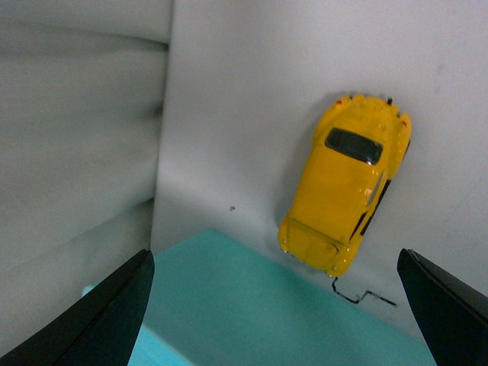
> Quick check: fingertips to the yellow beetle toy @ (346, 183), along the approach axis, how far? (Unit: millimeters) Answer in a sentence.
The gripper's remaining advance to be level with the yellow beetle toy @ (346, 183) is 48mm.
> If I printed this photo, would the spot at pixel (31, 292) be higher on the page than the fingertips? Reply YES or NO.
NO.
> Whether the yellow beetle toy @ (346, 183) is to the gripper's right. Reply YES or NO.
YES
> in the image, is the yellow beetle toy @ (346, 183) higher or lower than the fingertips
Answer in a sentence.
The yellow beetle toy @ (346, 183) is higher in the image.
